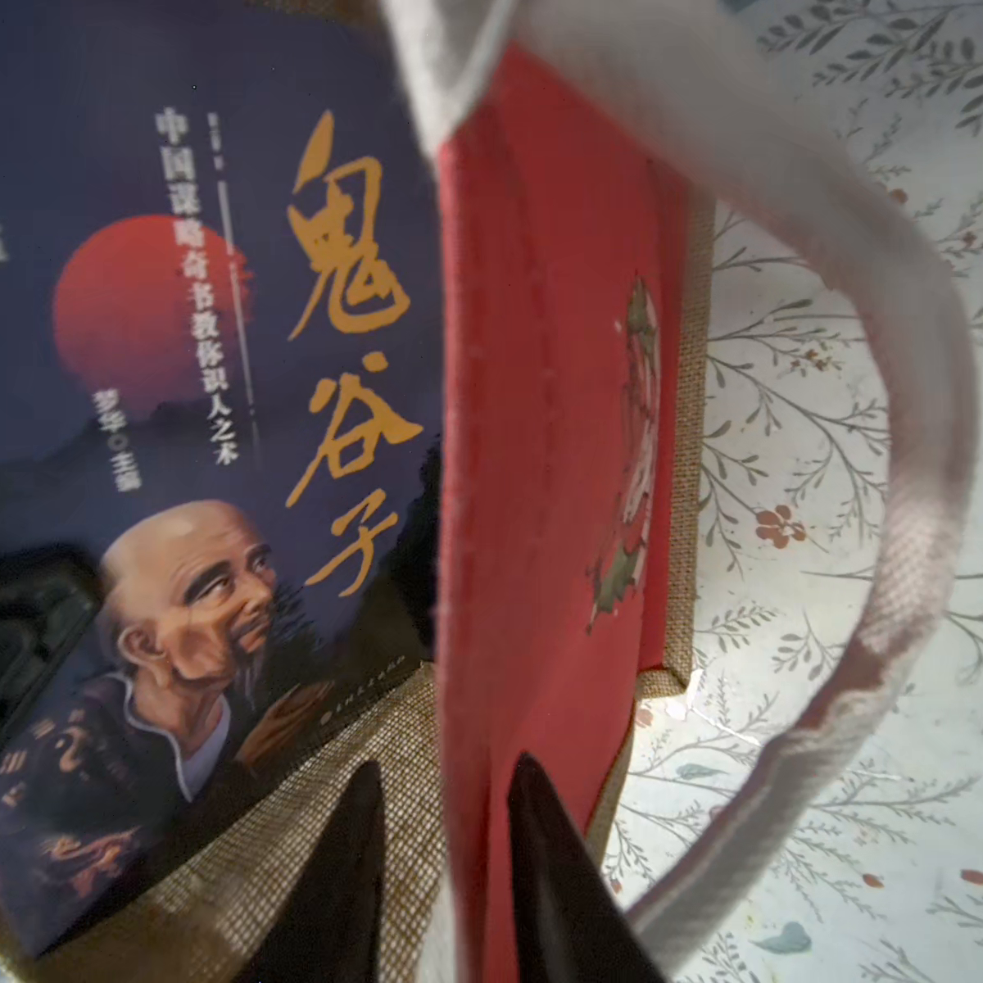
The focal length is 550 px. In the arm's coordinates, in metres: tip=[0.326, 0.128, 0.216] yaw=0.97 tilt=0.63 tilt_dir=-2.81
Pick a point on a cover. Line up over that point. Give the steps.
Cover: pixel (66, 254)
Spot straight below the gripper: (671, 552)
Error right in the picture ≈ -0.058 m
Error up in the picture ≈ 0.085 m
Picture right, in the arm's axes = (cos(yaw), sin(yaw)) = (cos(0.97), sin(0.97)) = (0.565, 0.825)
Picture up, in the arm's axes = (-sin(yaw), cos(yaw)) = (-0.825, 0.565)
Move = error right × picture right + error up × picture up = -0.058 × (0.565, 0.825) + 0.085 × (-0.825, 0.565) = (-0.103, 0.000) m
New position = tip + move = (0.326, 0.128) + (-0.103, 0.000) = (0.223, 0.128) m
Length of the move = √((-0.103)² + 0.000²) = 0.103 m
Lined up before the move (within 0.02 m)? 0.103 ≥ 0.02, so no
